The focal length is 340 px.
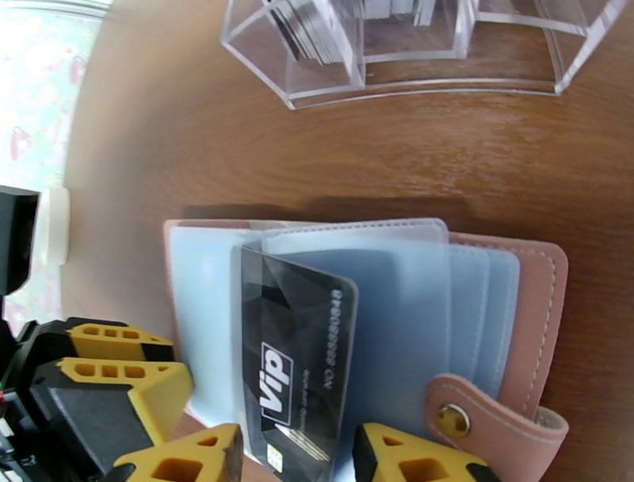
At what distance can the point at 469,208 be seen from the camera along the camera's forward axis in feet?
0.260

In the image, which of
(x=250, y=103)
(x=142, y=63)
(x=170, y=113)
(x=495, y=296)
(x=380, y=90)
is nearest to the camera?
(x=495, y=296)

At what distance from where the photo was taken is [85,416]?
9.6 centimetres

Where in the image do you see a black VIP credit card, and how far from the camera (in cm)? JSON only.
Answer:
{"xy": [297, 348], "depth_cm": 8.8}

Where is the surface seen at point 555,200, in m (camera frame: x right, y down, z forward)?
(0.060, -0.015, 0.064)

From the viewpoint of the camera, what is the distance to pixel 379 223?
0.270 ft

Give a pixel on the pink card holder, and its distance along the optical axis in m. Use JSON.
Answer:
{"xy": [538, 318], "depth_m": 0.065}

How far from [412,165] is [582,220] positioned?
5.0cm

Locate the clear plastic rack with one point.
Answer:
(412, 79)

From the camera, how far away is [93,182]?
275 millimetres

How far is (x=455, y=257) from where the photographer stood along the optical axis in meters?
0.076

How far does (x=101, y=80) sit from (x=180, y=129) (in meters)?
0.274

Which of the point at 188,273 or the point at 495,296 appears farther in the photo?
the point at 188,273

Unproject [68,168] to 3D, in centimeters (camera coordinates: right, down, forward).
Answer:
(-36.7, -14.2, 38.3)

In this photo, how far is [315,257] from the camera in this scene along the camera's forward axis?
90 mm

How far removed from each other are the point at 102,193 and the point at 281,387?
10.12 inches

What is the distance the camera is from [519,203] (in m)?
0.071

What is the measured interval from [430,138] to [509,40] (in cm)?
4.2

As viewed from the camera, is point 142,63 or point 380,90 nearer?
point 380,90

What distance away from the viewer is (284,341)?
0.091m
